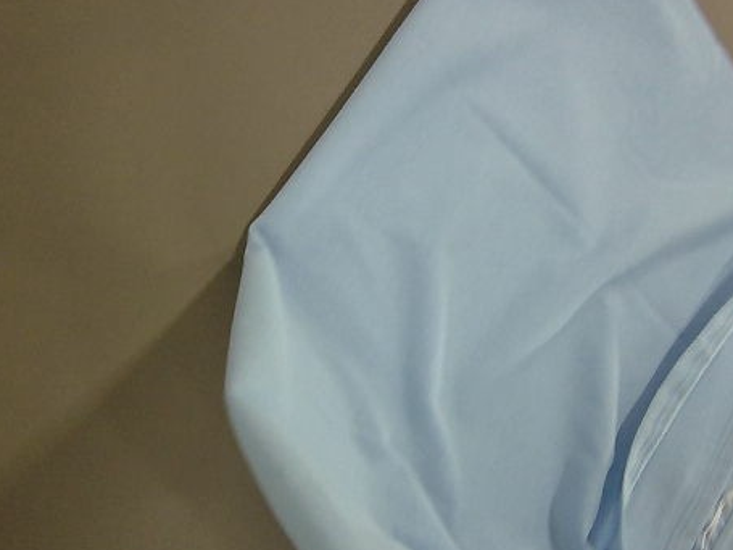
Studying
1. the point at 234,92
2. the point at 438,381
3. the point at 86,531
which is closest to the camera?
the point at 86,531

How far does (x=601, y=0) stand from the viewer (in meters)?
0.43

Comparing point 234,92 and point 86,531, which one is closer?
point 86,531

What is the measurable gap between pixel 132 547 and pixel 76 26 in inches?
8.70

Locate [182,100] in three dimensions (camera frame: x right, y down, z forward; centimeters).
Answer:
(-8.1, -7.6, 33.2)

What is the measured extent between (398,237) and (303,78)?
89 millimetres

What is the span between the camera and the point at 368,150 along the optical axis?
36.8 cm

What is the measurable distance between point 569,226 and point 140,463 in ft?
0.84

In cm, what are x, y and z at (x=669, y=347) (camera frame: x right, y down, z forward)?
(17.9, 4.3, 44.6)

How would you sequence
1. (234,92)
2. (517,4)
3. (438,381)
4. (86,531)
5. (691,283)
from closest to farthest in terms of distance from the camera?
(86,531) < (234,92) < (438,381) < (517,4) < (691,283)

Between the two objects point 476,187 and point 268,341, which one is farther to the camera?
point 476,187

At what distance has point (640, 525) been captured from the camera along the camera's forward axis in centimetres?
43.5

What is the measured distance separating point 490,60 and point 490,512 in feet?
0.78

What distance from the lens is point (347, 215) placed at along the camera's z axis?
363mm

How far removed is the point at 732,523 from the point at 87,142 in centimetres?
43.2

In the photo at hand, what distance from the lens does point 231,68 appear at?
13.44 inches

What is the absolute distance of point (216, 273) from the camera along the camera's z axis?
0.34m

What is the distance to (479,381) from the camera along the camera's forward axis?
1.285 ft

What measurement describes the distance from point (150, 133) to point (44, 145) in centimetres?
4.4

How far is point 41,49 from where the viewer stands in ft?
1.01

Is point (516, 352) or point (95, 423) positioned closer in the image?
point (95, 423)

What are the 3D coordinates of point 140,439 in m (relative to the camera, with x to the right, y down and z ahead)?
(-0.097, 0.071, 0.319)

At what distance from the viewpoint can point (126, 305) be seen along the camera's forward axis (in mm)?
319
